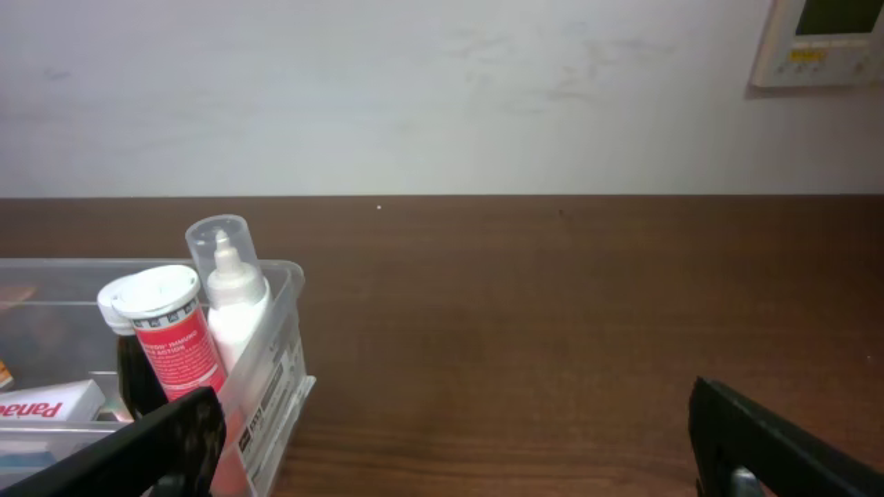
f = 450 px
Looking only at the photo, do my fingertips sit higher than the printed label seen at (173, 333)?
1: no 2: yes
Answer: 1
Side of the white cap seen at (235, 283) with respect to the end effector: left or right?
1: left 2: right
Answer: 1
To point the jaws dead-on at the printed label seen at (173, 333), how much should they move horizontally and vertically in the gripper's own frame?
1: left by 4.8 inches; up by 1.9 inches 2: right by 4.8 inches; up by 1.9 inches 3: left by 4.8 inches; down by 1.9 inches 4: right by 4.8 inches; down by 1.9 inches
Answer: 3
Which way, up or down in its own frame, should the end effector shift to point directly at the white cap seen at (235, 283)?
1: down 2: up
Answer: 1
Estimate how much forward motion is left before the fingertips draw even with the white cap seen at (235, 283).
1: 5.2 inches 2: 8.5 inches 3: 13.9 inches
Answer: 1
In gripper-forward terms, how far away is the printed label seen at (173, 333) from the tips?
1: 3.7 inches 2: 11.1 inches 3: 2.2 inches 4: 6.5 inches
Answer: 1
